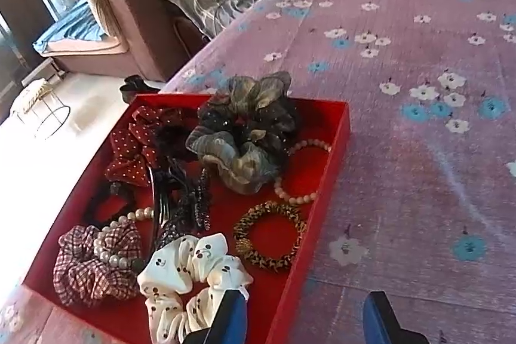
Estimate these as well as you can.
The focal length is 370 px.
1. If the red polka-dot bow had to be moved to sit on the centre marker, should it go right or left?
right
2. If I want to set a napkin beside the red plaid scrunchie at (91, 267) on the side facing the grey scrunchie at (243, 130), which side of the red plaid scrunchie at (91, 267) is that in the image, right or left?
right
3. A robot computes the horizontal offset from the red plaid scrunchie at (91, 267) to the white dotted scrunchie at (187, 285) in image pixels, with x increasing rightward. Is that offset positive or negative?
positive
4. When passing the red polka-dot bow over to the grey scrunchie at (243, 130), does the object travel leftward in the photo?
no
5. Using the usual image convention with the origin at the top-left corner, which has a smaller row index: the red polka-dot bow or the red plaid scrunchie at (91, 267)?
the red polka-dot bow
